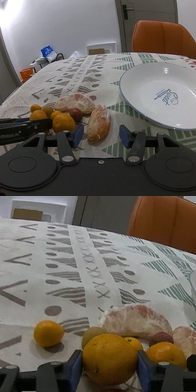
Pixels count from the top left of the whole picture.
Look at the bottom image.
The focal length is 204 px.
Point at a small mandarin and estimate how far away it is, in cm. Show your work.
Position in the image: (48, 333)
Edges: (34, 327), (61, 341)
Size in pixels = √((61 - 34)² + (341 - 327)²) = 30 px
Real size ≈ 2.7 cm
Distance = focal length · real size / size in pixels = 204 · 2.7 / 30 = 18.4 cm
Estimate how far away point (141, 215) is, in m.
0.646
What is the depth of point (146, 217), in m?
0.664
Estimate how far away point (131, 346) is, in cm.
13.9
